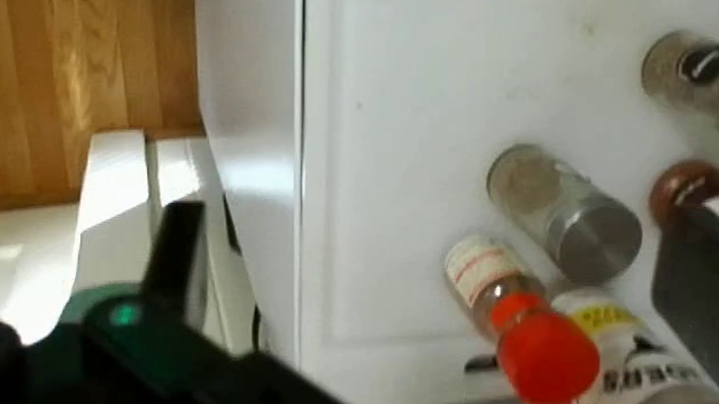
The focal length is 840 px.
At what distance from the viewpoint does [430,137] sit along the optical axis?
48.1 centimetres

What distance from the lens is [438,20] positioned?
0.456 m

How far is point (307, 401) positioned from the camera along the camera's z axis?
0.302 feet

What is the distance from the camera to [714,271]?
0.147m

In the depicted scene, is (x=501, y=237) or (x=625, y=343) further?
(x=501, y=237)

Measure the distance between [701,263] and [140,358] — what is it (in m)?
0.097

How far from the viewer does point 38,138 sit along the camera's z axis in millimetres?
1741

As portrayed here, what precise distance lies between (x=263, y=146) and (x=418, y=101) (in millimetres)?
151

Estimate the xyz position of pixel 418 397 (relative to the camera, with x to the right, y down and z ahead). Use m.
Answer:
(0.036, 0.125, 0.557)

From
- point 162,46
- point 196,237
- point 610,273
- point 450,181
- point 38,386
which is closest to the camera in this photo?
point 38,386

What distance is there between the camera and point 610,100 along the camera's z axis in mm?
501

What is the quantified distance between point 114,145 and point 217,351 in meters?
1.702

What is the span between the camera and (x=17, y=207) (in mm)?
1787

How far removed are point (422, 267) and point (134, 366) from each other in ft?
1.376

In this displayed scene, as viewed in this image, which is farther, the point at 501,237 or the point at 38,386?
the point at 501,237

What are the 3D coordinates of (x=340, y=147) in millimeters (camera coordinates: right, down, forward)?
(-11, -31, 470)

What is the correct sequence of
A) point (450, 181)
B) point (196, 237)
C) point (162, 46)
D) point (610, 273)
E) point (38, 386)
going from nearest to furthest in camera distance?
point (38, 386)
point (196, 237)
point (610, 273)
point (450, 181)
point (162, 46)

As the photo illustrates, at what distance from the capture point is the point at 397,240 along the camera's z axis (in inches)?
19.86

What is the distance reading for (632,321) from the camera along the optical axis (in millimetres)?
482

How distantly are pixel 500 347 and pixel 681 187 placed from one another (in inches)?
6.59

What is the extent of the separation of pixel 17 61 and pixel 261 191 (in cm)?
126.9

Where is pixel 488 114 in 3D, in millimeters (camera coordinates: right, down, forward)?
(72, -50, 485)
